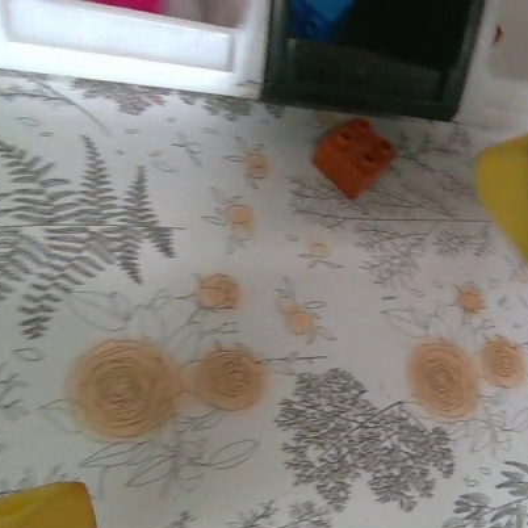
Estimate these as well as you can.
Operator: Would taping a card over the right half of the image leave the black container @ column 397, row 58 mostly uncovered?
Robot: no
Operator: A hand reaching in from which edge of the photo is more likely to knock the orange brick @ column 352, row 156, right or left?
Robot: right
